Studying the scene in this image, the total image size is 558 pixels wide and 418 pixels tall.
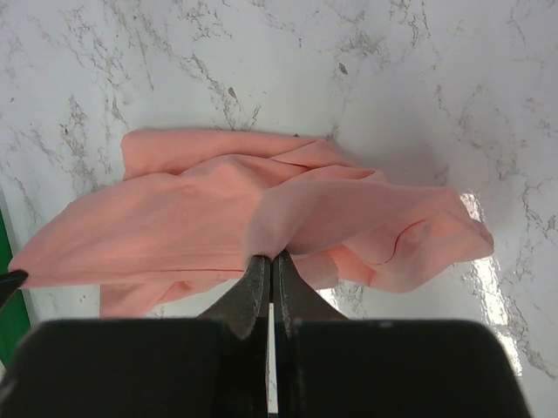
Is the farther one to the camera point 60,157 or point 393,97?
point 60,157

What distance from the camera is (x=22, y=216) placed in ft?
1.923

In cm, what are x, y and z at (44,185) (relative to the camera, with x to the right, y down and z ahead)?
(-38.2, -4.1, 55.1)

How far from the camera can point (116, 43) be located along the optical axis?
453 mm

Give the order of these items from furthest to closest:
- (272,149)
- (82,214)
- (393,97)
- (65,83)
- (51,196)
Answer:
(51,196), (65,83), (82,214), (272,149), (393,97)

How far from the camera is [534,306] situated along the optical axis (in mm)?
288

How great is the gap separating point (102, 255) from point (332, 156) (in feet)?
0.991

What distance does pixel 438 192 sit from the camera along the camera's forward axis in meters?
0.242

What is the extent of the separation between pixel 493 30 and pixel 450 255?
190 mm

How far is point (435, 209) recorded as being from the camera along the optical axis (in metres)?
0.254

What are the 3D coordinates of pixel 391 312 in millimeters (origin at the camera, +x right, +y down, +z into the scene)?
(114, 103, 340)

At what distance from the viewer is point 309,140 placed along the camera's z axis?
0.350 meters

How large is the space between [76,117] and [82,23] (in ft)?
0.433

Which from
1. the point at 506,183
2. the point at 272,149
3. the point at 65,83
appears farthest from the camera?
the point at 65,83

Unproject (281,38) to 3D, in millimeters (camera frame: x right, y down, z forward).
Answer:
(4, -180, 357)

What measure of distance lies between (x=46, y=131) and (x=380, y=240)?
0.541m

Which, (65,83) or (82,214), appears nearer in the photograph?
(82,214)

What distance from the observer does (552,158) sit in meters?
0.272

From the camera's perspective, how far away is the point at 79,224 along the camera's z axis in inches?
16.75

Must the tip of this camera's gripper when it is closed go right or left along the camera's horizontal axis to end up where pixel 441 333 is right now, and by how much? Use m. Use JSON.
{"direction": "right", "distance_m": 0.018}

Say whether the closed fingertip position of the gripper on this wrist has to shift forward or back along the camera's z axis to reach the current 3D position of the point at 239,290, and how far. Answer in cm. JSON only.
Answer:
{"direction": "back", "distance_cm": 5.2}

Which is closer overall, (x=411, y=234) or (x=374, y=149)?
(x=411, y=234)

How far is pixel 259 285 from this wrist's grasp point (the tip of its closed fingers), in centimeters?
4.8

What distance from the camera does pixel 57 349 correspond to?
3.2cm

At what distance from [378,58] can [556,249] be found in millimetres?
225

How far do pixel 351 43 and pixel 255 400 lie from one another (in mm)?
337

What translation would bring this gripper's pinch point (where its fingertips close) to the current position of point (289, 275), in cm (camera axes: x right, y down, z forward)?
(0.6, 0.0, -3.9)
